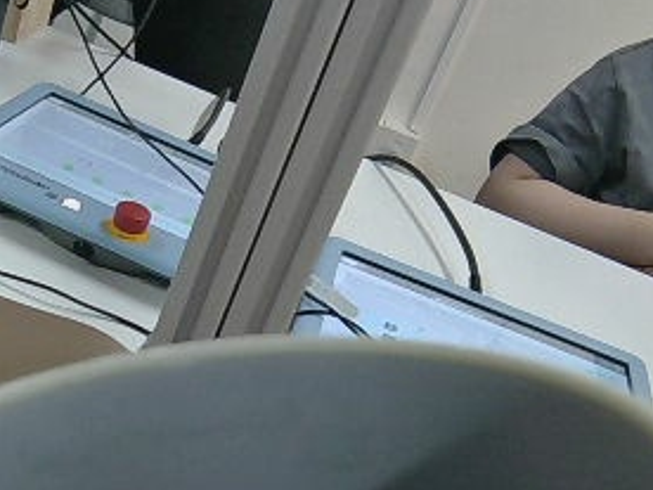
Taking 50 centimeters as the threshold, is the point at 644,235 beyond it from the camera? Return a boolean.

True

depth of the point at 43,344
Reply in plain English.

In this image, the depth of the point at 43,344 is roughly 56.7 centimeters.

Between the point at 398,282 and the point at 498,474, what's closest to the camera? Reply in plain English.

When the point at 398,282 and the point at 498,474 are compared by distance to the camera, the closer is the point at 498,474.

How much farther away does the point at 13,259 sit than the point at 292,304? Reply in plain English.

In this image, the point at 13,259 is behind the point at 292,304 by roughly 28.5 centimeters.

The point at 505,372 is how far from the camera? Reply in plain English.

Along the camera's viewing axis, the point at 505,372 is 12.9 centimeters out.

